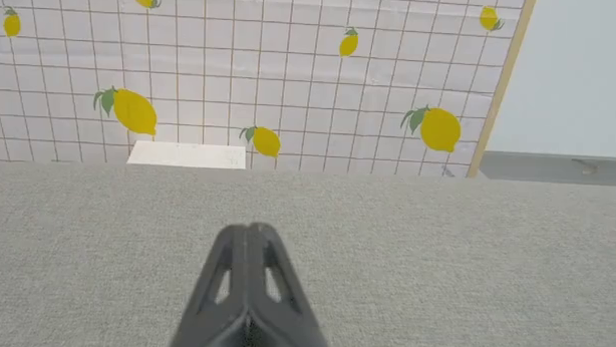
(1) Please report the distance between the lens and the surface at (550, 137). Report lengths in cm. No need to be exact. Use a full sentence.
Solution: Seen from the camera, the surface at (550, 137) lies at a depth of 128 centimetres.
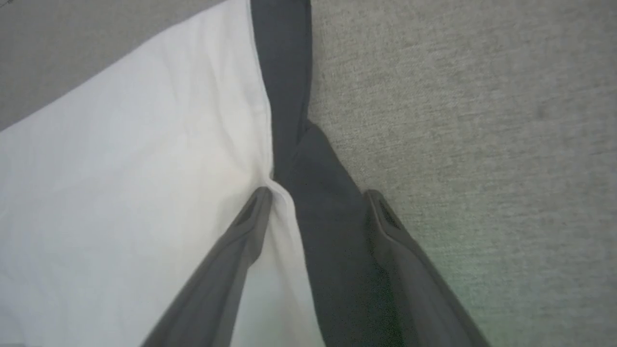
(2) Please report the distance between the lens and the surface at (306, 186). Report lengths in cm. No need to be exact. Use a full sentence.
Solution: Seen from the camera, the surface at (306, 186) lies at a depth of 10 centimetres.
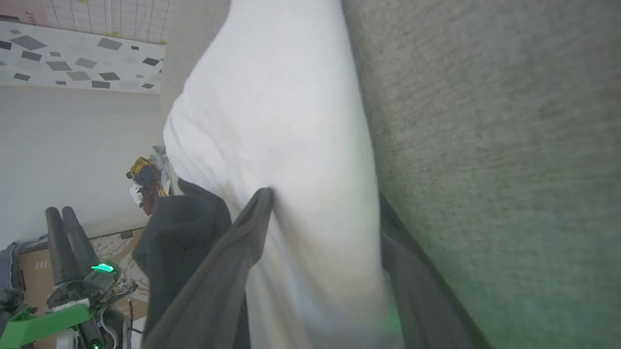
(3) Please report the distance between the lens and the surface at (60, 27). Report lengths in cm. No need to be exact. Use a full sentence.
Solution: Seen from the camera, the surface at (60, 27) lies at a depth of 84 centimetres.
